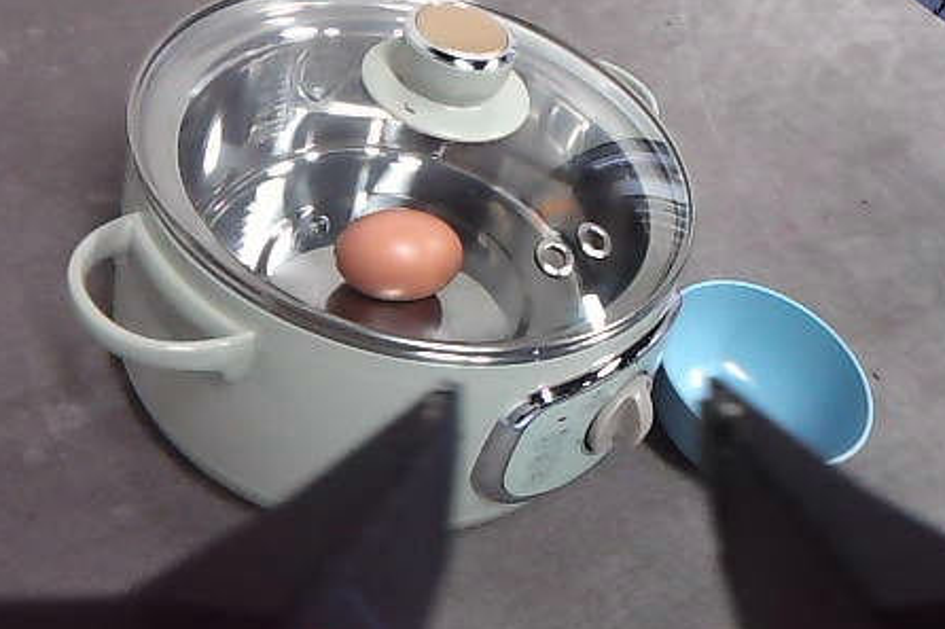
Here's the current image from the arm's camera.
> how far away is the small brown oval egg from the camera in this shot
Give it in inches. Format: JSON
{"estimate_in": 18.1}
> How wide does the small brown oval egg measure? Give it in inches. Format: JSON
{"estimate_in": 2.4}
